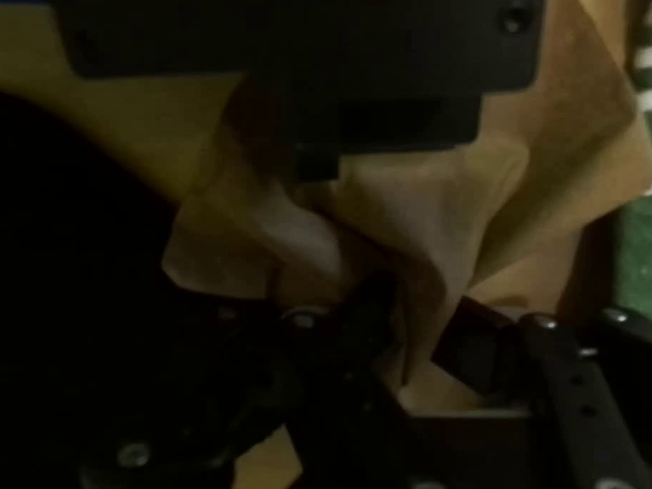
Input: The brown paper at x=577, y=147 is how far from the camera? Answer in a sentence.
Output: In camera coordinates, the brown paper at x=577, y=147 has a depth of 141 mm.
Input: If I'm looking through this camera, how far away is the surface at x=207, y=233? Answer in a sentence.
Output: Measured from the camera, the surface at x=207, y=233 is 149 mm away.
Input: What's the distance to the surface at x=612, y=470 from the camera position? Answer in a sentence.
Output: From where the picture was taken, the surface at x=612, y=470 is about 75 mm away.
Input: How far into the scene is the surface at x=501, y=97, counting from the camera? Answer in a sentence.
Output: The surface at x=501, y=97 sits 136 mm from the camera.
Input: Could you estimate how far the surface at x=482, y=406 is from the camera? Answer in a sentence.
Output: Looking through the camera, the surface at x=482, y=406 is about 100 mm away.
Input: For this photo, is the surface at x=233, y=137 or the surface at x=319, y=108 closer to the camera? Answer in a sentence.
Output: Looking at the surface at x=233, y=137 and the surface at x=319, y=108, the camera sits closer to the surface at x=319, y=108.
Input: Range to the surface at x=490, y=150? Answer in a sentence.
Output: The distance from the camera to the surface at x=490, y=150 is 139 mm.
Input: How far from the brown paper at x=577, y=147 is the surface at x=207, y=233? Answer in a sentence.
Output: Measured in 3D, the distance from the surface at x=207, y=233 to the brown paper at x=577, y=147 is 103 mm.
